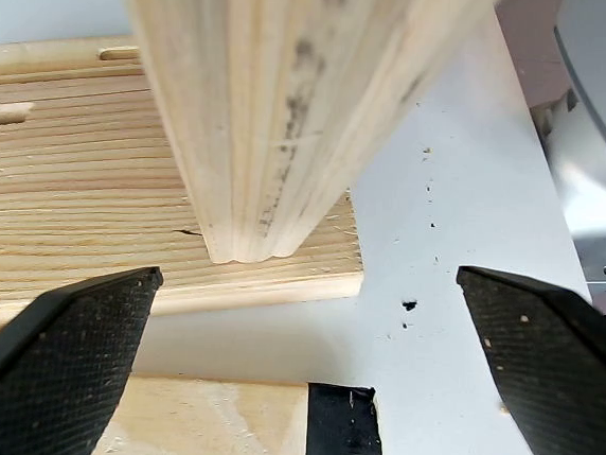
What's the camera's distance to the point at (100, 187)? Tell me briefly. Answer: Somewhere near 159 millimetres.
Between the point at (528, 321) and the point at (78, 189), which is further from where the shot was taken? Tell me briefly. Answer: That's the point at (78, 189).
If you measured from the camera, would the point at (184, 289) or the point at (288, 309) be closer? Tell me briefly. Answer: It's the point at (184, 289).
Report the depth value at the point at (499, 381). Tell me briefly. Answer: Somewhere near 76 millimetres.
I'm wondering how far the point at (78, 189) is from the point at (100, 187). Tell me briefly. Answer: 10 millimetres or so.
